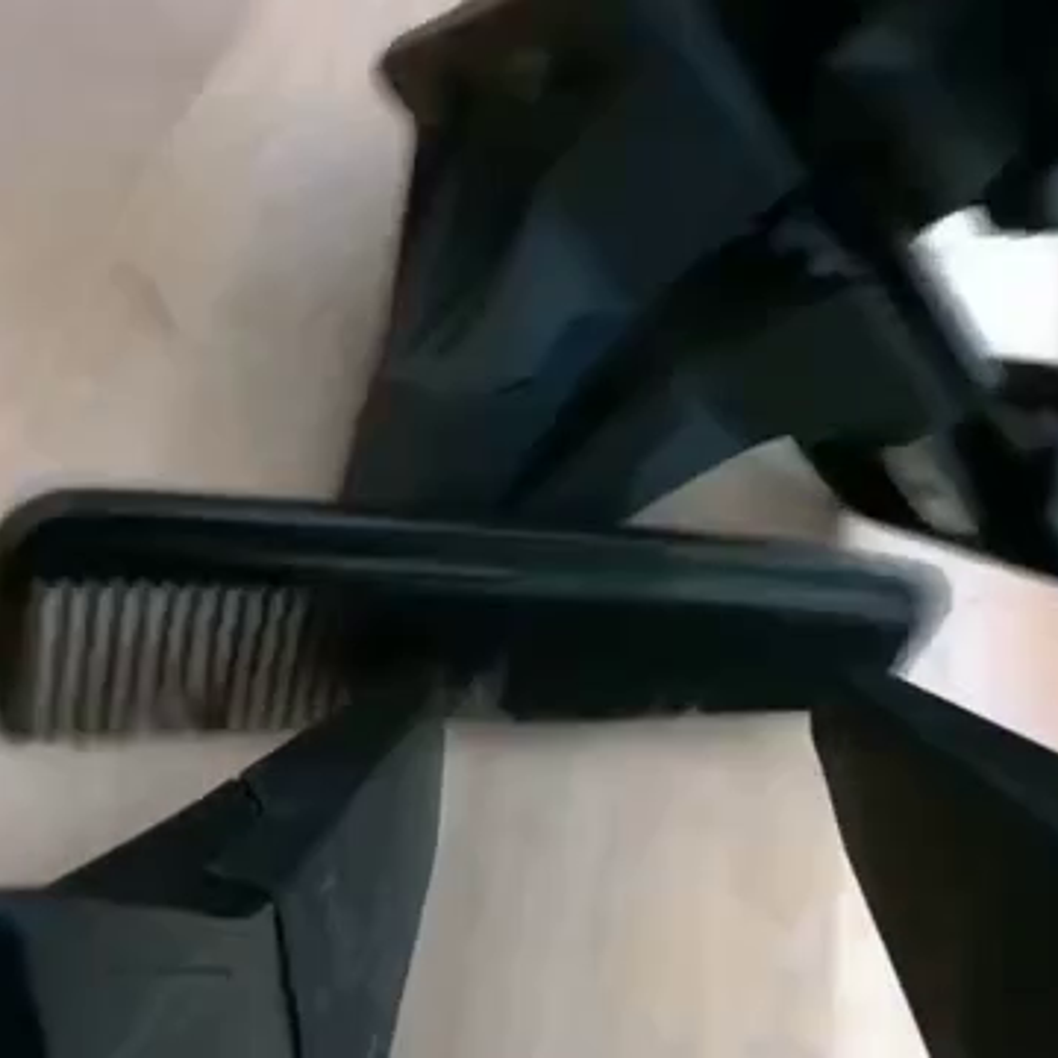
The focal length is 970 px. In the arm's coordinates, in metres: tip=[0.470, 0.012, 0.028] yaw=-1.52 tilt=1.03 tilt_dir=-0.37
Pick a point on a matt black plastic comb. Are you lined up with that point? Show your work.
Matt black plastic comb: at (448, 624)
Spot straight below the gripper: (563, 737)
Offset right in the picture ≈ -0.020 m
Offset up in the picture ≈ 0.008 m
Picture right, in the arm's axes = (cos(yaw), sin(yaw)) = (cos(-1.52), sin(-1.52)) = (0.051, -0.999)
Picture up, in the arm's axes = (-sin(yaw), cos(yaw)) = (0.999, 0.051)
Move = offset right × picture right + offset up × picture up = -0.020 × (0.051, -0.999) + 0.008 × (0.999, 0.051) = (0.007, 0.020) m
Target = tip + move = (0.470, 0.012) + (0.007, 0.020) = (0.477, 0.032) m
Distance to move = √(0.007² + 0.020²) = 0.021 m
Lined up (within 0.02 m)? 0.021 ≥ 0.02, so no
